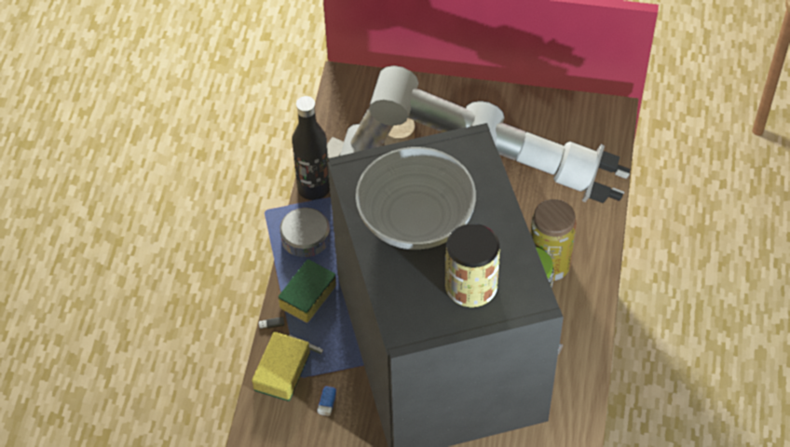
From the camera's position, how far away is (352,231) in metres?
2.254

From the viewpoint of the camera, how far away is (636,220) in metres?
3.555

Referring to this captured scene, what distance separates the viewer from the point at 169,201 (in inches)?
141.98

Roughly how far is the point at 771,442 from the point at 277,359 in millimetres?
1270

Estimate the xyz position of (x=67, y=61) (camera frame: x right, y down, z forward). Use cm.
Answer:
(-82.8, -40.8, 386.1)

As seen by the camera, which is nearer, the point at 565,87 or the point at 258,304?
the point at 565,87

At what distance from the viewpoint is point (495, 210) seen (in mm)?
2271

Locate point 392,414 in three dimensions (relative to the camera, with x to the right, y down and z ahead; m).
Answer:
(-0.003, 0.285, 2.271)

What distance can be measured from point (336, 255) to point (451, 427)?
0.362 metres

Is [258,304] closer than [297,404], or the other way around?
[297,404]

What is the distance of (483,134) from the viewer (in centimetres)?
235.4

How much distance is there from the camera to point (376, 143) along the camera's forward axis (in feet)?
8.366

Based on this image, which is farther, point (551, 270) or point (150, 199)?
point (150, 199)

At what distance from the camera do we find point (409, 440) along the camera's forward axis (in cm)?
234.9

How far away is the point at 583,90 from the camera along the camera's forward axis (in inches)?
114.01

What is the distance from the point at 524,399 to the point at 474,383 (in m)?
0.125

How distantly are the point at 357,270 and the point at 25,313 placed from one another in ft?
4.620
